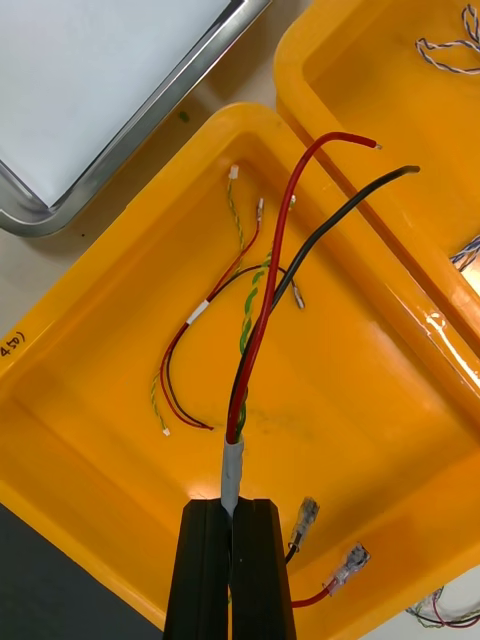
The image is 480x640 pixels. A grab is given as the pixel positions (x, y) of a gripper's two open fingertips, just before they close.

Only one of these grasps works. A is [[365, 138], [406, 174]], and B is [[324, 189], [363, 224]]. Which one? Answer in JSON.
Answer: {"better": "B", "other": "misses"}

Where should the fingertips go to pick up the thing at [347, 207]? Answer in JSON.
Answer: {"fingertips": [[327, 186], [359, 227]]}

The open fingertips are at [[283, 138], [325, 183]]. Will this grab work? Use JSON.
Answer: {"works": true}

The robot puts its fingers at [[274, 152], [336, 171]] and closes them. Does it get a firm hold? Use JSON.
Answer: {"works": true}

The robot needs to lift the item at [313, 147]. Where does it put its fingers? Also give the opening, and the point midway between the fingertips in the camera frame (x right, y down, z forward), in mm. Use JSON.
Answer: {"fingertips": [[287, 137], [325, 176]], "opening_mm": 28, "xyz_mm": [39, -85, 205]}

